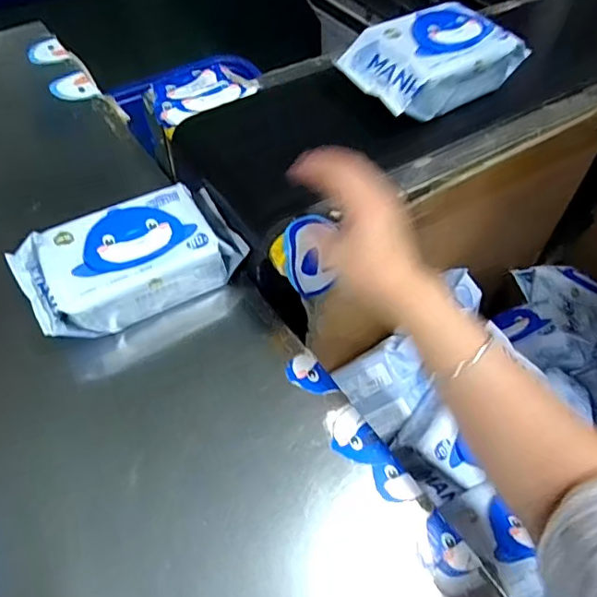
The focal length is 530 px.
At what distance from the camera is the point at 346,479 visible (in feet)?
1.59

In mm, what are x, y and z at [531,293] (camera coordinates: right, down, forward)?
(389, -8, 876)

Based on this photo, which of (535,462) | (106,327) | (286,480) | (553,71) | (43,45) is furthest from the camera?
(553,71)

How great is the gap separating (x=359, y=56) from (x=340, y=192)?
0.28 meters

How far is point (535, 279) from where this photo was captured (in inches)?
34.45

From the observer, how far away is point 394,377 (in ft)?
2.11

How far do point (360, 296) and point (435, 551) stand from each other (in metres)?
0.23

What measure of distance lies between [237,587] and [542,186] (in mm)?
702

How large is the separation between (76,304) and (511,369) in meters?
0.38

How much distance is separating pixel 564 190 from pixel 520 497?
62.9cm

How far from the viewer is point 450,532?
46.6 centimetres

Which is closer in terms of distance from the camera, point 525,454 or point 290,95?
point 525,454

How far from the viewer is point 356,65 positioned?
610mm

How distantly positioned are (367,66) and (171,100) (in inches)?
9.10

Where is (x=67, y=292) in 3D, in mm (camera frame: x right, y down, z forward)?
(-212, -6, 496)

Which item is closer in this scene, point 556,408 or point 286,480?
point 556,408

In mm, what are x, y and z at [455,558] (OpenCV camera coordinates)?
(135, 224, 452)

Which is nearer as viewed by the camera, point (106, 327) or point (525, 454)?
point (525, 454)

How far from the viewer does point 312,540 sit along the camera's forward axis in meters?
0.46

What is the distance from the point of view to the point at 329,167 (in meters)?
0.41

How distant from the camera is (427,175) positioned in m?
0.57

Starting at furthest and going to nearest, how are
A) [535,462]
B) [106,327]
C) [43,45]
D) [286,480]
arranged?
[43,45], [106,327], [286,480], [535,462]

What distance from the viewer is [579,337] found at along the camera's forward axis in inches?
28.63
